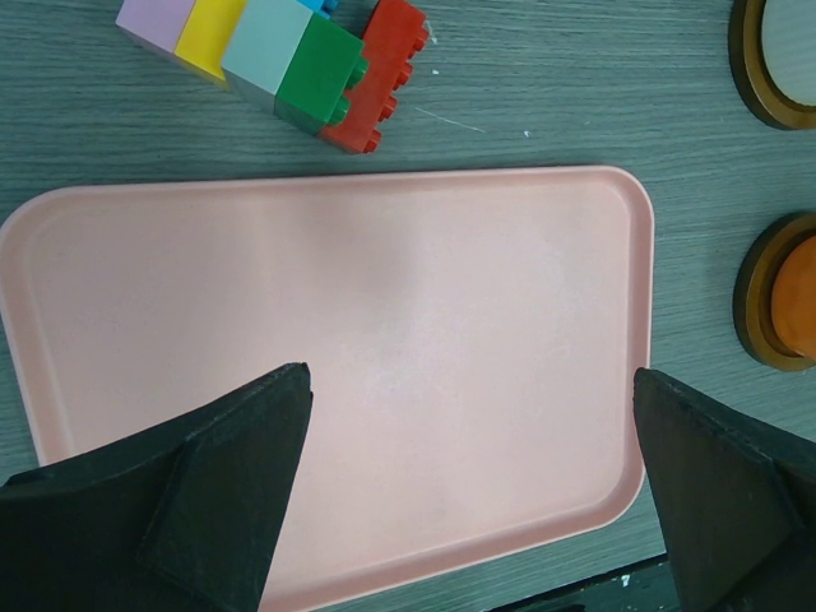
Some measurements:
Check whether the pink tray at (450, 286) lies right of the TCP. No.
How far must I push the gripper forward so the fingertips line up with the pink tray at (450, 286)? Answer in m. 0.113 m.
